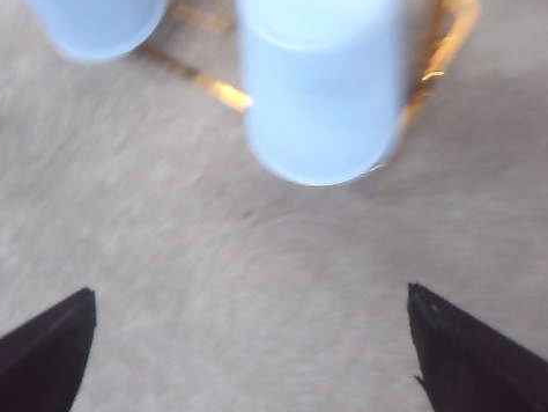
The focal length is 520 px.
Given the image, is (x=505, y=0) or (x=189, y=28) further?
(x=189, y=28)

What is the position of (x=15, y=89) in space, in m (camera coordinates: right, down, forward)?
(-0.193, -0.087, 0.381)

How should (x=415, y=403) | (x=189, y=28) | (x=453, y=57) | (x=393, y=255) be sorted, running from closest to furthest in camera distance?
(x=415, y=403), (x=393, y=255), (x=453, y=57), (x=189, y=28)

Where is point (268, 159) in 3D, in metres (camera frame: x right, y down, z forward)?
(-0.003, -0.025, 0.280)

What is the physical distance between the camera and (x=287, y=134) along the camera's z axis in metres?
0.24

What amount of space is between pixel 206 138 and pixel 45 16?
120 millimetres

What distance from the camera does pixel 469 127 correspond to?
32.0cm

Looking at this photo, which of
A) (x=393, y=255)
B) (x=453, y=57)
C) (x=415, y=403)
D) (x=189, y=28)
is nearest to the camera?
(x=415, y=403)

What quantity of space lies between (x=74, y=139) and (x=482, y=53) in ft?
0.91

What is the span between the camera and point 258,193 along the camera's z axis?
0.33m

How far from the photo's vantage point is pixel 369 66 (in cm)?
20.3

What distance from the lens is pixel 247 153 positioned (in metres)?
0.34

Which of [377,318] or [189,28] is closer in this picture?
[377,318]

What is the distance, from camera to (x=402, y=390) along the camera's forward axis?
0.29 metres

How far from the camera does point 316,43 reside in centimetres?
18.4

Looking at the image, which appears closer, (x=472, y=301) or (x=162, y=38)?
(x=472, y=301)

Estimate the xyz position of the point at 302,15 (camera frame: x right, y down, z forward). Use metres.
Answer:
(0.010, -0.069, 0.187)

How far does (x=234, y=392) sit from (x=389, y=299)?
0.334ft

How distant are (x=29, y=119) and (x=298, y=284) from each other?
22.9 cm

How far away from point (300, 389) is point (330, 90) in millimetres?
171

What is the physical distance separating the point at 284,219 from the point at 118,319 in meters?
0.12

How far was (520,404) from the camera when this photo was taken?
0.08m

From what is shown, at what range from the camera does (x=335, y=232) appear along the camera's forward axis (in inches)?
12.42
